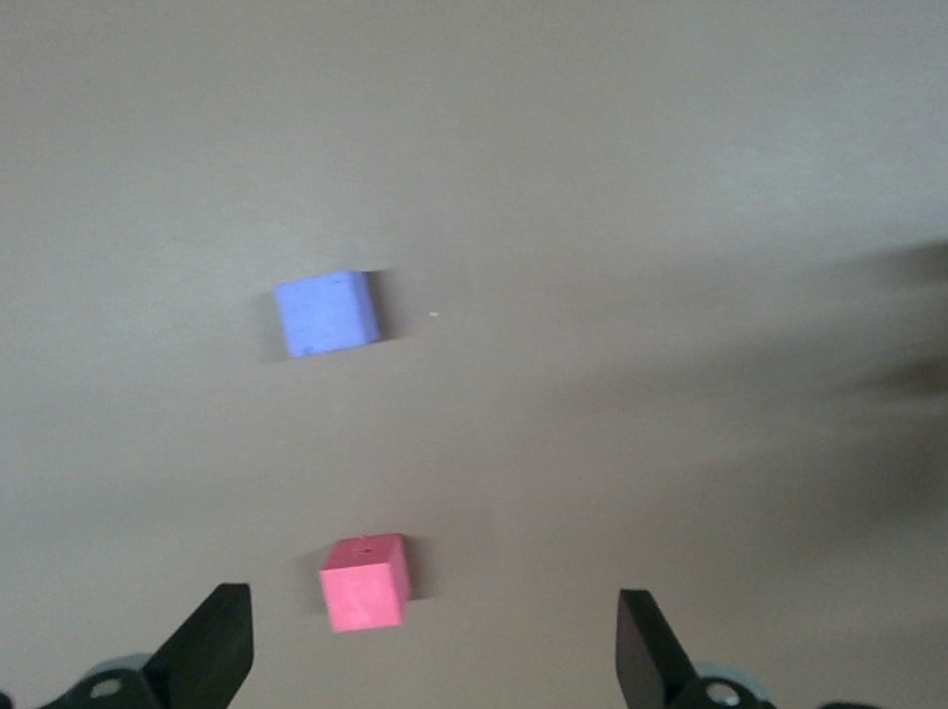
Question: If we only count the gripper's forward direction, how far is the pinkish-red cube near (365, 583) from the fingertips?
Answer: 35.3cm

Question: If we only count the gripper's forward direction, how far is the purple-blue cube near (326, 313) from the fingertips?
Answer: 32.9cm

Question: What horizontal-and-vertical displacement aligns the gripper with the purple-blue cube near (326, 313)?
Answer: 10.6cm left, then 9.3cm up

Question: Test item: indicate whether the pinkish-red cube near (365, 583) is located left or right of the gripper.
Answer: left

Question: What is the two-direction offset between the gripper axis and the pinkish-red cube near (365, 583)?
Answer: 8.4cm left, then 13.4cm down

